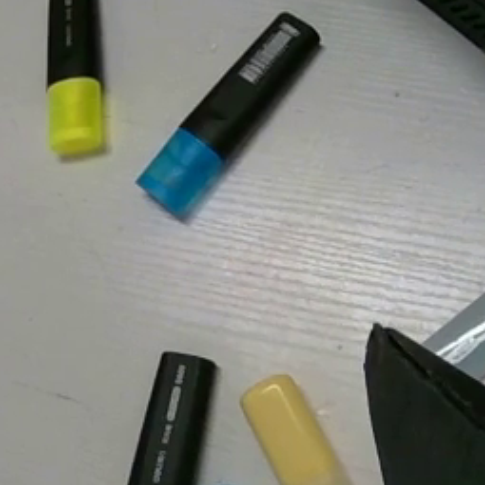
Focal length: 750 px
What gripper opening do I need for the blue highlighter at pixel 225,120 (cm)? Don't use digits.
Three centimetres.
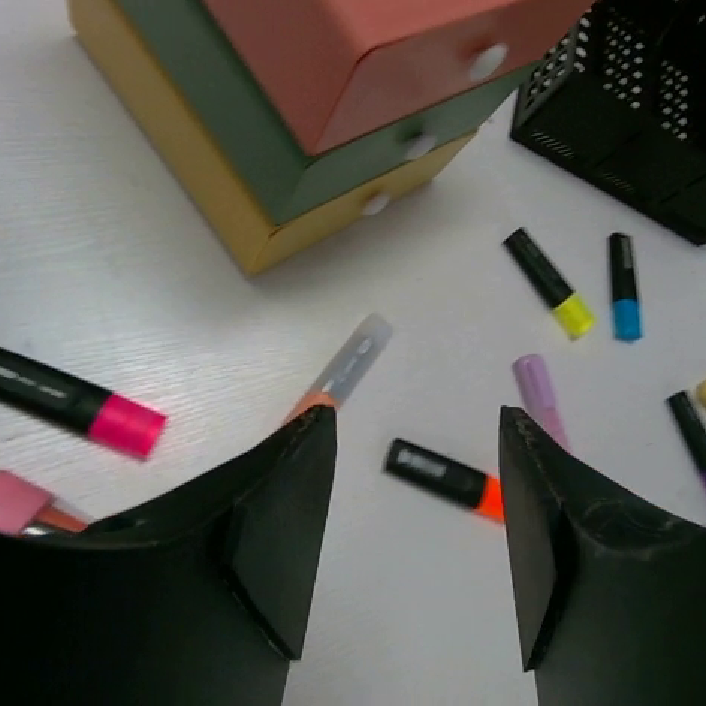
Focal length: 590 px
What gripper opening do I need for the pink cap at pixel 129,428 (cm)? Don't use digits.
Three centimetres.
